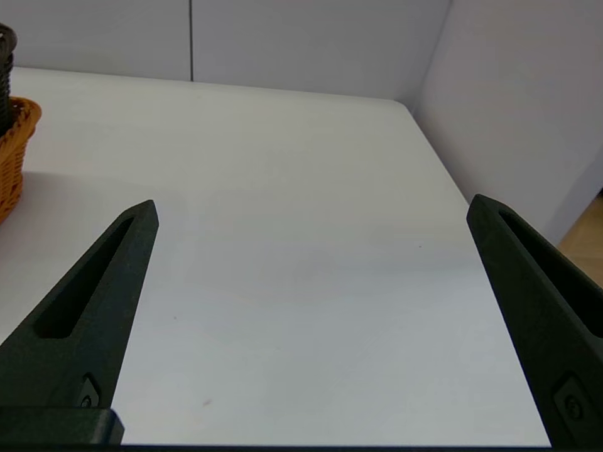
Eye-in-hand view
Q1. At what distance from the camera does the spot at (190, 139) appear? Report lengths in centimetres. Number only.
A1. 54.9

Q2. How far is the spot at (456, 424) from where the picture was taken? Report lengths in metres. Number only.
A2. 0.290

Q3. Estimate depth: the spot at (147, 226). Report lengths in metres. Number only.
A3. 0.112

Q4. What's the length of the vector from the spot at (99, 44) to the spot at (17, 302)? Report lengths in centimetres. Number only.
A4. 49.7

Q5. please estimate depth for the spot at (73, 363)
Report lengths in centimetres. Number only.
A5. 6.8

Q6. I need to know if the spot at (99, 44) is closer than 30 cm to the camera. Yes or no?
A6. no

